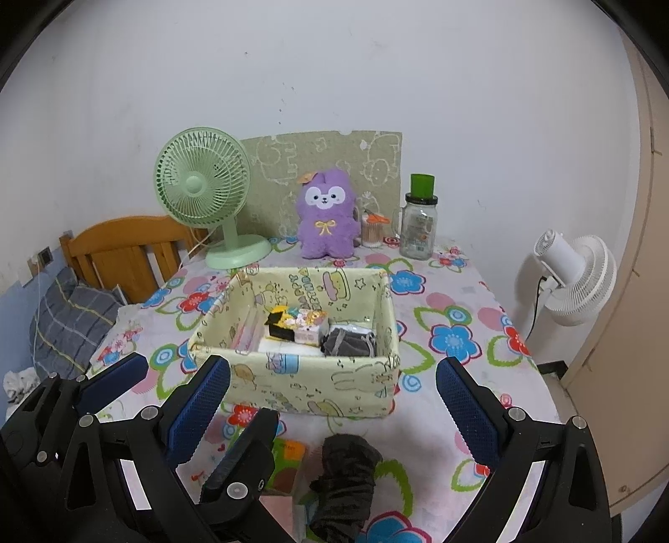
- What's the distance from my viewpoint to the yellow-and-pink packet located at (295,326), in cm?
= 30
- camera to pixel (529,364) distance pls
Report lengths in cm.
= 28
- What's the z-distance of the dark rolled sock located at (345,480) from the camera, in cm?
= 17
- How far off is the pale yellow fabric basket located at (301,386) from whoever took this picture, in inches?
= 9
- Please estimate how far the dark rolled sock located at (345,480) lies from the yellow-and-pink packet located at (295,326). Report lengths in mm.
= 182
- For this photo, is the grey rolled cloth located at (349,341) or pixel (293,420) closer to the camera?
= pixel (293,420)
